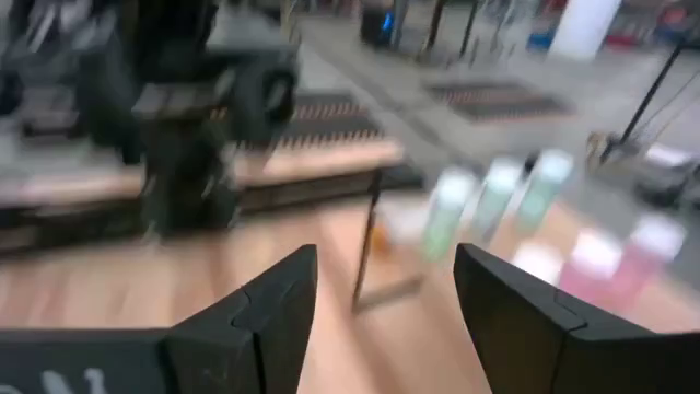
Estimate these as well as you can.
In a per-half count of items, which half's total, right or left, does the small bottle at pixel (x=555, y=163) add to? right
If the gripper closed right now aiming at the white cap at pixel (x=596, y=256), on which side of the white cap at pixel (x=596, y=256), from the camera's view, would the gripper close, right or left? left
